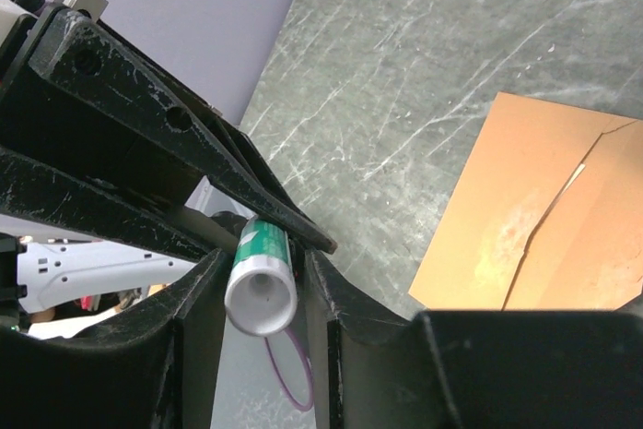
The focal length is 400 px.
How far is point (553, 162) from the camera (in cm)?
32.9
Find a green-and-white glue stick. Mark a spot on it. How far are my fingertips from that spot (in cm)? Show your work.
Where the fingertips would meet: pixel (268, 256), depth: about 14.9 cm
Green-and-white glue stick: pixel (261, 297), depth: about 12.1 cm
Ahead = object depth - fingertip depth = 12.1 - 14.9 = -2.8 cm
Right of the fingertips: about -0.1 cm
Down from the fingertips: about 0.9 cm
Distance = sqrt(ahead^2 + right^2 + down^2) = sqrt((-2.8)^2 + (-0.1)^2 + 0.9^2) = 2.9 cm
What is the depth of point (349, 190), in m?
0.512
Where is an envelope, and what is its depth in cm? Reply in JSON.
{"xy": [538, 246], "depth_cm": 33.4}
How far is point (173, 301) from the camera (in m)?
0.092
